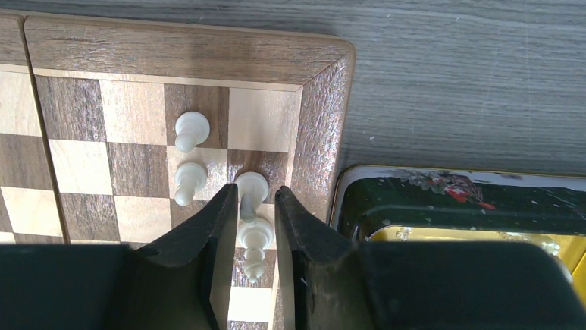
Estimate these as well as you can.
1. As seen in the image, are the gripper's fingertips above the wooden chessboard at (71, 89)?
No.
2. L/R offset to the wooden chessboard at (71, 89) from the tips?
83 mm to the left to line up with the wooden chessboard at (71, 89).
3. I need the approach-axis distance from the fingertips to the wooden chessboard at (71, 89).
35 mm forward.
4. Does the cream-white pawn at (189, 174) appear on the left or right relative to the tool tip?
Left for the cream-white pawn at (189, 174).
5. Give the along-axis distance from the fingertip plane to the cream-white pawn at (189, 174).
It's 13 mm.
